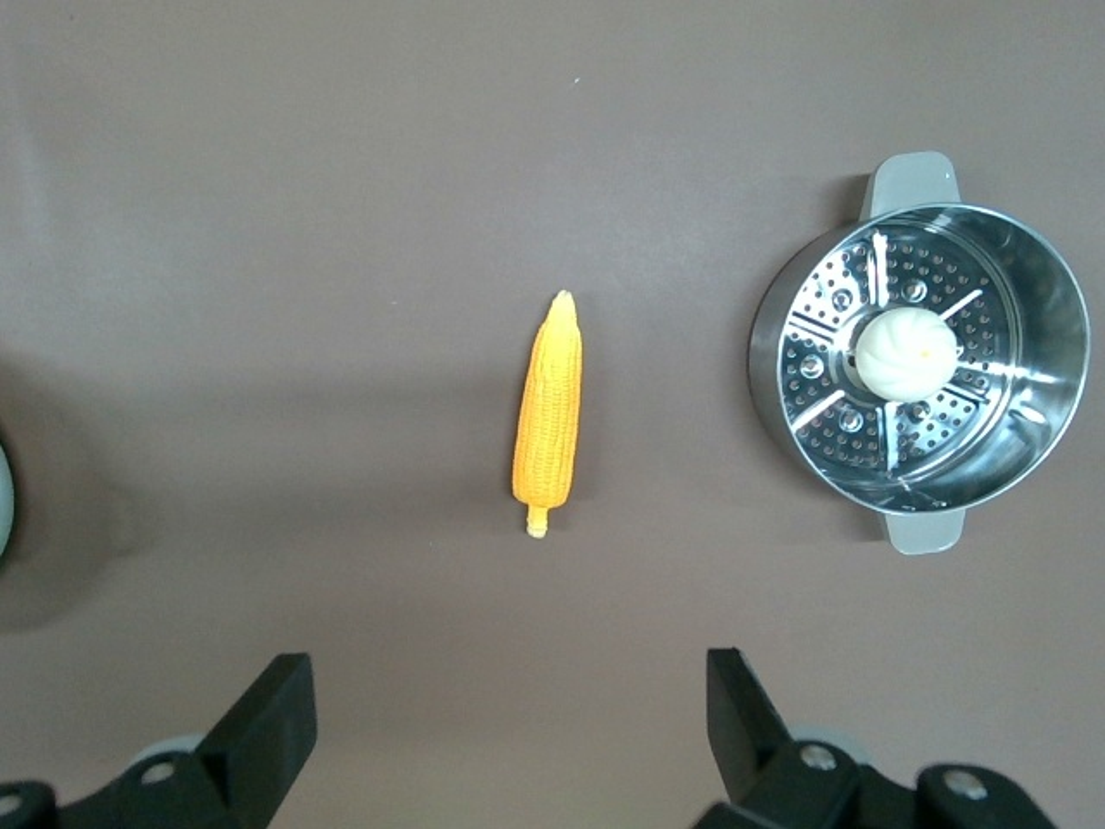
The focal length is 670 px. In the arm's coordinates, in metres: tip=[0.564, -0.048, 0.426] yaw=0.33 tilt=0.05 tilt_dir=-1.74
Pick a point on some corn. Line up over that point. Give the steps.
Corn: pixel (543, 449)
Spot straight below the gripper: (549, 415)
Error right in the image ≈ -0.006 m
Error up in the image ≈ -0.029 m
Image right, in the arm's axes = (cos(yaw), sin(yaw)) = (cos(0.33), sin(0.33)) = (0.946, 0.324)
Image up, in the arm's axes = (-sin(yaw), cos(yaw)) = (-0.324, 0.946)
Move = error right × image right + error up × image up = -0.006 × (0.946, 0.324) + (-0.029) × (-0.324, 0.946) = (0.004, -0.029) m
New position = tip + move = (0.564, -0.048) + (0.004, -0.029) = (0.568, -0.077) m
Distance to move = √(0.004² + (-0.029)²) = 0.029 m
Lined up before moving (within 0.02 m)? 0.029 ≥ 0.02, so no
